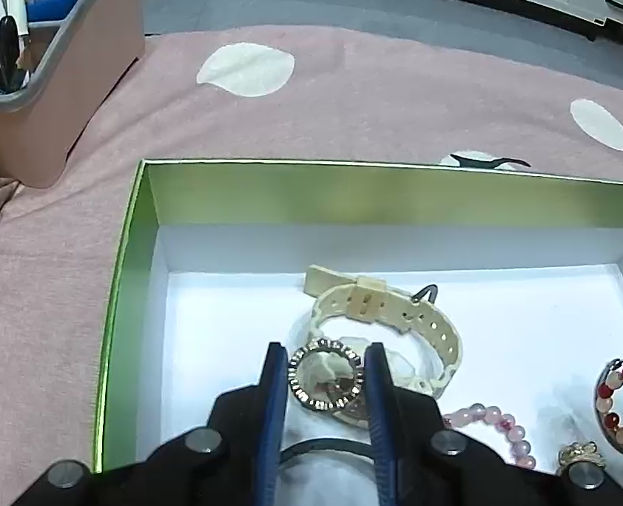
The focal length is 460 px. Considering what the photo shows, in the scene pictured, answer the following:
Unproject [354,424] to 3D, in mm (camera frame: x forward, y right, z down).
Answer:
(174, 17, 69)

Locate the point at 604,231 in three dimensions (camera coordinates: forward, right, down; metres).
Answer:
(0.213, 0.161, -0.011)

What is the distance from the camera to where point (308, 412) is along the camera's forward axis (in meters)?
0.179

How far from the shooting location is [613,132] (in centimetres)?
34.9

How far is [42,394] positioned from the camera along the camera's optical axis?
0.166 metres

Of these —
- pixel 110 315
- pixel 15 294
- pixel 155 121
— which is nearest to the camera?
pixel 110 315

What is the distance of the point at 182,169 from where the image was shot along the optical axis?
154 millimetres

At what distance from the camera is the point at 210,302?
20.0 centimetres

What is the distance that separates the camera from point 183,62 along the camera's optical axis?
1.016ft

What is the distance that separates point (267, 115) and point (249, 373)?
0.564 feet

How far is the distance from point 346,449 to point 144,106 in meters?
0.242

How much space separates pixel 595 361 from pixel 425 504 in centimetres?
19.4

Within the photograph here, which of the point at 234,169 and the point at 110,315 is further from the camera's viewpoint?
the point at 234,169

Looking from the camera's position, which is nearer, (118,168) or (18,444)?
(18,444)

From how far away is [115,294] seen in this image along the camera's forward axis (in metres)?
0.121

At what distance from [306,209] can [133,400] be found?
0.314 ft

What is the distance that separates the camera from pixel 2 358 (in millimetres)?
171

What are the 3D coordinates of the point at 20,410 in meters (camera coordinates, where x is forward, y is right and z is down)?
(0.159, -0.126, 0.069)

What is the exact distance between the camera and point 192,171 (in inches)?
6.11

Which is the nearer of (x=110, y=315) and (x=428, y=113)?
(x=110, y=315)

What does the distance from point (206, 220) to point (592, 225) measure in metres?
0.192

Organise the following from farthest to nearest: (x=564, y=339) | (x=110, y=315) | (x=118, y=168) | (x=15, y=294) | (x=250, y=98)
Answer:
1. (x=250, y=98)
2. (x=118, y=168)
3. (x=564, y=339)
4. (x=15, y=294)
5. (x=110, y=315)

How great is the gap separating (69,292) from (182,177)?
0.092 meters
